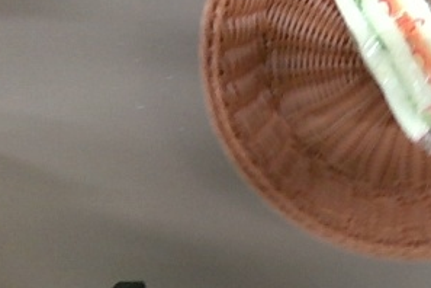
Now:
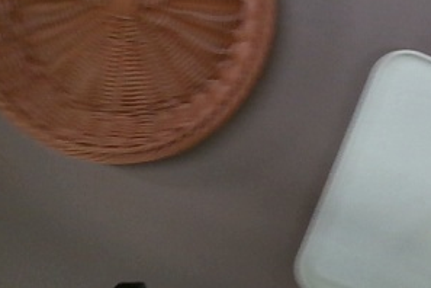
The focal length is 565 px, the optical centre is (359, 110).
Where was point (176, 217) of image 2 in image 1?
out of view
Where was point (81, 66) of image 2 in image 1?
[369, 147]
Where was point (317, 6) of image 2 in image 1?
out of view
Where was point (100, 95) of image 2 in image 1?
[399, 174]
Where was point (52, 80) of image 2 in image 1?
[339, 172]
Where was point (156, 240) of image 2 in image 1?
out of view
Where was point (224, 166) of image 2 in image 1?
out of view
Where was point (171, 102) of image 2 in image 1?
out of view
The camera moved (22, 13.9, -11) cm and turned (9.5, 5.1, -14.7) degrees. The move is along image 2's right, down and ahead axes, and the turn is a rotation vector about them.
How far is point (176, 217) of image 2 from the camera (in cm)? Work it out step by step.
In image 1: out of view, so can't triangulate
Depth by eye ≈ 56.8 cm
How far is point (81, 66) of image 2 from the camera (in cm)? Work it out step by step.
In image 1: (369, 147)
Lens distortion: small
Corrected for the turn = (369, 147) rotated by (-9.5, -5.1, 14.7) degrees = (296, 237)
Shift in x = 296 - 81 = 215 px
Pixels from centre = 296 - 359 = -63 px
Depth = (focal length × move right - pixels from centre × move ahead) / shift = (565 × 22 - (-63) × (-11)) / 215 = (12430 - 693) / 215 = 11737 / 215 = 54.6 cm
